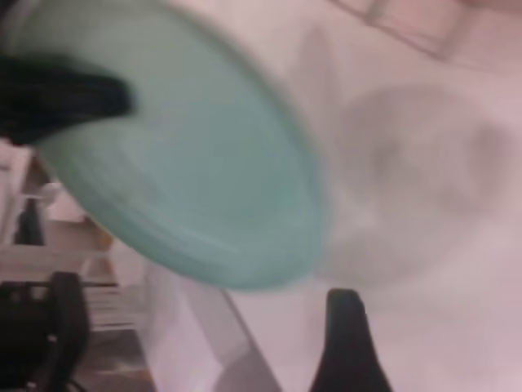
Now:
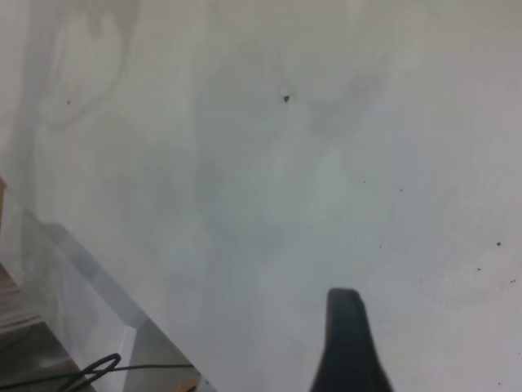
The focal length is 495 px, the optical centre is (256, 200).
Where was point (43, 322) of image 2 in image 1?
[134, 330]
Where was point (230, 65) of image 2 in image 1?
[476, 163]
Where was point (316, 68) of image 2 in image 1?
out of view
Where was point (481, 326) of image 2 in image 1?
out of view
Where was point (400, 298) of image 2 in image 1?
out of view
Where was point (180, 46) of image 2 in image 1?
[409, 126]
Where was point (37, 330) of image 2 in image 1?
[127, 336]
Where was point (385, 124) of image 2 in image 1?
out of view
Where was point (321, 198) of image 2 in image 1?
out of view
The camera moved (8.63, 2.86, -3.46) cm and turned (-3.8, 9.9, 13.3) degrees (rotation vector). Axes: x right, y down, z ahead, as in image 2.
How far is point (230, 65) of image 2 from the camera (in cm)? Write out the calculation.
Match in image 1: (476, 163)
Lens distortion: small
With the camera's turn undone = (476, 163) rotated by (3.8, -9.9, -13.3) degrees = (365, 95)
Disparity in x = 365 - 230 = 135 px
Pixels from centre = 365 - 256 = 109 px
Depth = (focal length * move right - pixels from centre * move ahead) / disparity = (495 * 8.63 - 109 * (-3.46)) / 135 = (4271.85 - (-377.14)) / 135 = 4648.99 / 135 = 34.4 cm
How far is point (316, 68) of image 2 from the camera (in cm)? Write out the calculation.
Match in image 1: out of view, so can't triangulate
Depth by eye: about 30.2 cm
